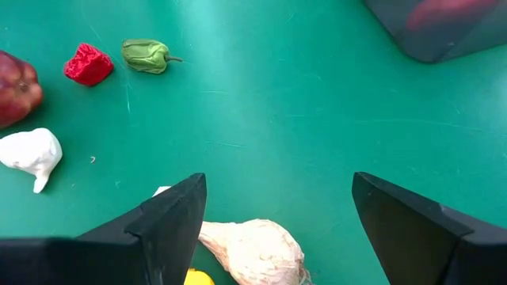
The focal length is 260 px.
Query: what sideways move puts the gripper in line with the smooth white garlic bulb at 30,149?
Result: Left 161 millimeters.
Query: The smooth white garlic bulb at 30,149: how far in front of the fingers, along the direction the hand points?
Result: Around 64 millimeters.
